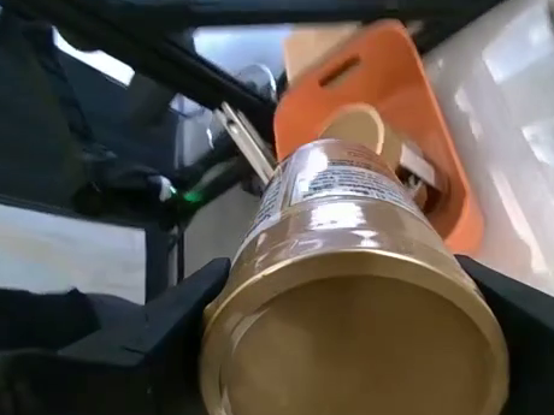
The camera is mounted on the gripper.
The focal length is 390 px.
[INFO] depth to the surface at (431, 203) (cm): 29.7
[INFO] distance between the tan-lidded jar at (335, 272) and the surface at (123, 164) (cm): 53.5
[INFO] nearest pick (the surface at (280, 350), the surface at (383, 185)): surface at (280, 350)
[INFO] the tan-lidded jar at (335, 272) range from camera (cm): 6.8
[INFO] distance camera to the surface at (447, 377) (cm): 7.5
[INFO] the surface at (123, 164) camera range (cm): 55.1
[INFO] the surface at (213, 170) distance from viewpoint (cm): 58.0
